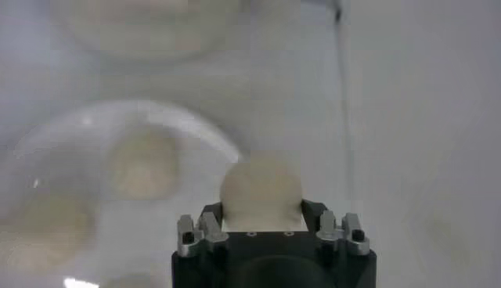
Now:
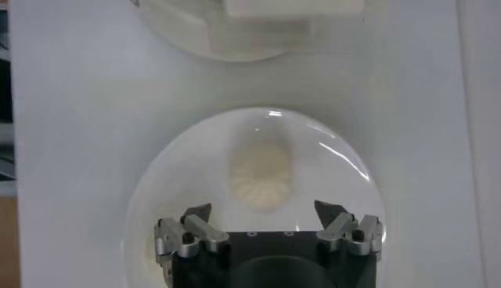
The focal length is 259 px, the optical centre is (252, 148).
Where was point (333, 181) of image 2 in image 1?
[219, 178]
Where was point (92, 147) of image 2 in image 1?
out of view
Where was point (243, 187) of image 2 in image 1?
[124, 179]
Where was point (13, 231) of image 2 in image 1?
out of view
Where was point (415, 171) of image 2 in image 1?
[300, 174]
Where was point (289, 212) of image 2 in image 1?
[172, 207]
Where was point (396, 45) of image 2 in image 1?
[286, 63]
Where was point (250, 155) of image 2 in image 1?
[135, 147]
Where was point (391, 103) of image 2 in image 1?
[279, 112]
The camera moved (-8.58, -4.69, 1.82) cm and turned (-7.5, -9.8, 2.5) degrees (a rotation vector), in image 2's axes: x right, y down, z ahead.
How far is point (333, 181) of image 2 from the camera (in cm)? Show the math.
In image 1: (219, 178)
Lens distortion: small
With the camera's turn undone = (219, 178) rotated by (7.5, 9.8, -2.5) degrees = (264, 144)
Parallax in x = 264 - 333 = -69 px
Pixels from centre = 264 - 252 = 12 px
Depth = (focal length * move right - pixels from centre * move ahead) / parallax = (259 * (-8.58) - 12 * 1.82) / (-69) = (-2222.22 - 21.84) / (-69) = -2244.06 / (-69) = 32.5 cm
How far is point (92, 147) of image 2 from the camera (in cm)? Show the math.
In image 1: out of view, so can't triangulate
Estimated depth ≈ 30.0 cm
